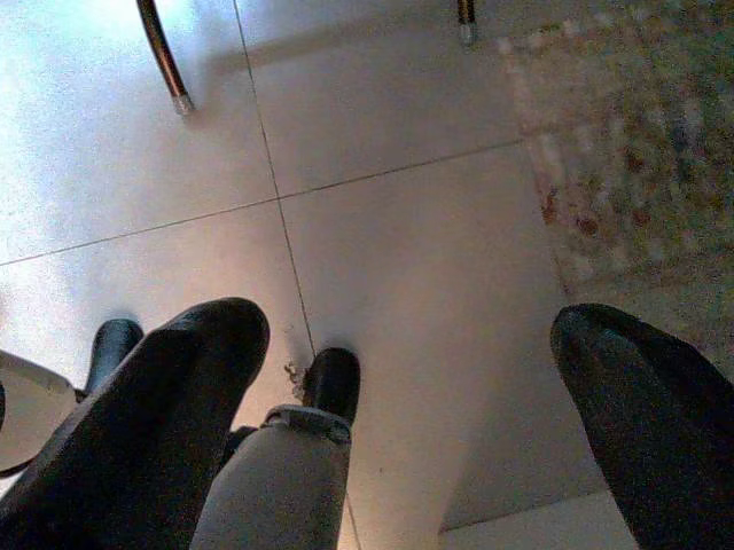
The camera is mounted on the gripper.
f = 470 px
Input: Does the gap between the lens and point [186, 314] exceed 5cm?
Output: yes
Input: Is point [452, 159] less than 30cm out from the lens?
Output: no
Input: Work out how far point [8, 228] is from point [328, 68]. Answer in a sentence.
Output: As the crow flies, point [8, 228] to point [328, 68] is 49.1cm.
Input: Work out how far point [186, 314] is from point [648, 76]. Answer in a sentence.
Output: As the crow flies, point [186, 314] to point [648, 76] is 76.0cm.
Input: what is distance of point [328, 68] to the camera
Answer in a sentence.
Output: The distance between the lens and point [328, 68] is 63.4cm.
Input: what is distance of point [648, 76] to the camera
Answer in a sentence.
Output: From the viewpoint of this photo, point [648, 76] is 64.7cm away.
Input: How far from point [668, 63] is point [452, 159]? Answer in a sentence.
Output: The distance of point [452, 159] from point [668, 63] is about 33.4cm.
